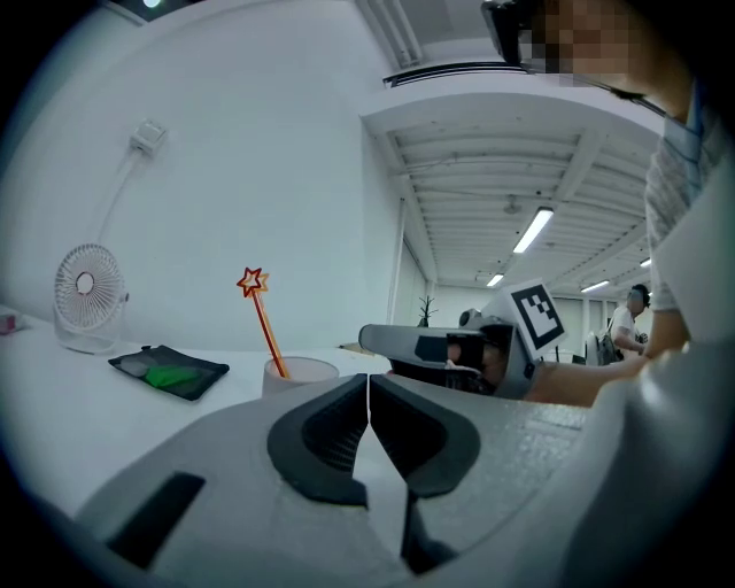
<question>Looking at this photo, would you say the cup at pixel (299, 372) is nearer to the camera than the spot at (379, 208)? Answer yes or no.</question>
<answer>yes</answer>
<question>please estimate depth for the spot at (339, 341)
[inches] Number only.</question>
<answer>42.1</answer>
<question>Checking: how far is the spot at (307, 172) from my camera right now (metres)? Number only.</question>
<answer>0.703</answer>
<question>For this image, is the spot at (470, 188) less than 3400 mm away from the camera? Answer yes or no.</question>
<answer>yes</answer>
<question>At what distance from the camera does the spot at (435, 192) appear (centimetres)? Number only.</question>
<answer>210.9</answer>
